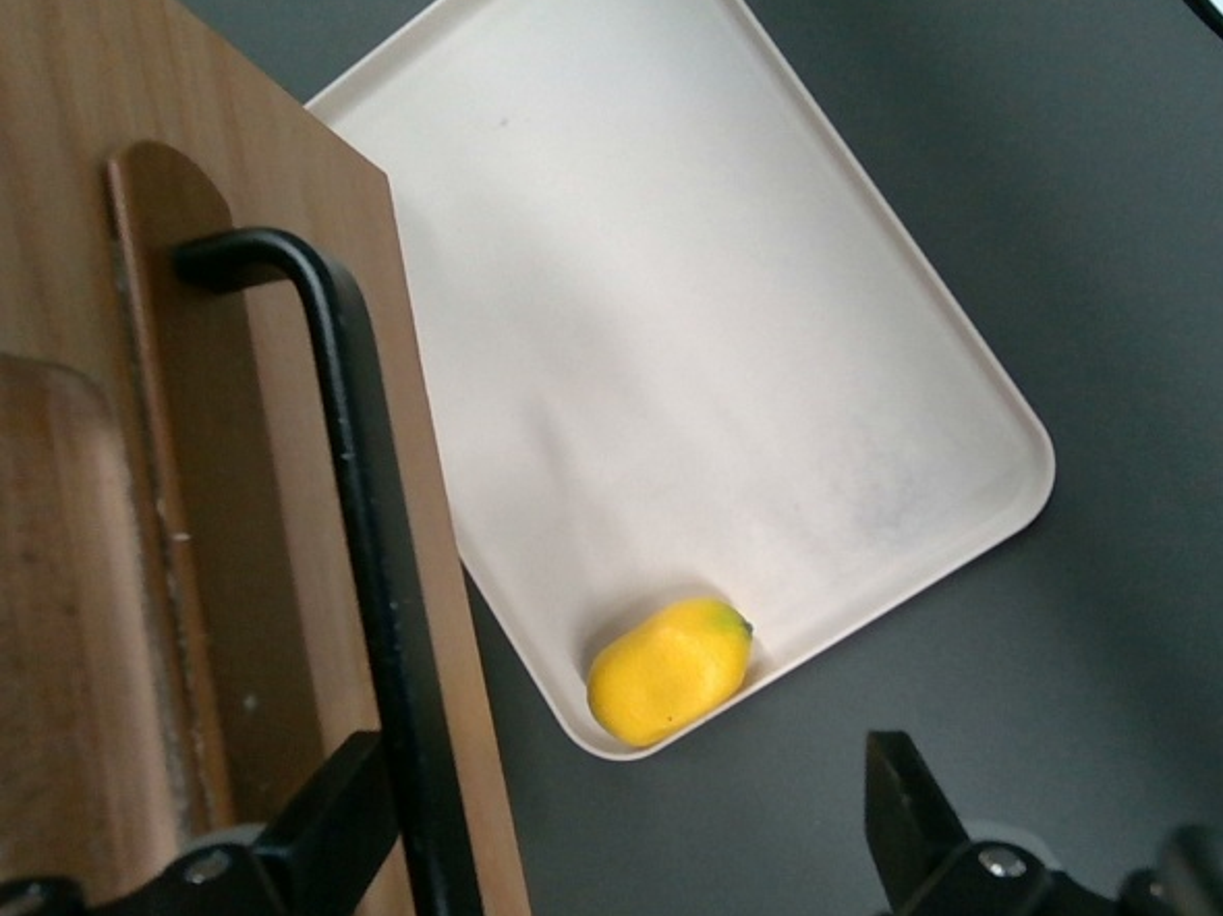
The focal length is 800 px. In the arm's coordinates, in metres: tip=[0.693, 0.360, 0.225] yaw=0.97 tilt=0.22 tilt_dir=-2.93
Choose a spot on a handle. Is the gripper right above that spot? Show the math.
Handle: at (241, 258)
Going straight down, the gripper lands at: (738, 589)
Gap right in the picture ≈ -0.066 m
Gap up in the picture ≈ 0.094 m
Picture right, in the arm's axes = (cos(yaw), sin(yaw)) = (cos(0.97), sin(0.97)) = (0.565, 0.825)
Picture up, in the arm's axes = (-sin(yaw), cos(yaw)) = (-0.825, 0.565)
Move = gap right × picture right + gap up × picture up = -0.066 × (0.565, 0.825) + 0.094 × (-0.825, 0.565) = (-0.115, -0.001) m
Goal = tip + move = (0.693, 0.360) + (-0.115, -0.001) = (0.578, 0.359) m
Distance to move = √((-0.115)² + (-0.001)²) = 0.115 m
Lined up (within 0.02 m)? 0.115 ≥ 0.02, so no
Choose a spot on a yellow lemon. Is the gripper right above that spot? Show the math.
Yellow lemon: at (674, 668)
Going straight down, the gripper lands at: (738, 589)
Gap right in the picture ≈ -0.025 m
Gap up in the picture ≈ -0.029 m
Picture right, in the arm's axes = (cos(yaw), sin(yaw)) = (cos(0.97), sin(0.97)) = (0.565, 0.825)
Picture up, in the arm's axes = (-sin(yaw), cos(yaw)) = (-0.825, 0.565)
Move = gap right × picture right + gap up × picture up = -0.025 × (0.565, 0.825) + (-0.029) × (-0.825, 0.565) = (0.010, -0.037) m
Goal = tip + move = (0.693, 0.360) + (0.010, -0.037) = (0.703, 0.323) m
Distance to move = √(0.010² + (-0.037)²) = 0.038 m
Lined up (within 0.02 m)? 0.038 ≥ 0.02, so no
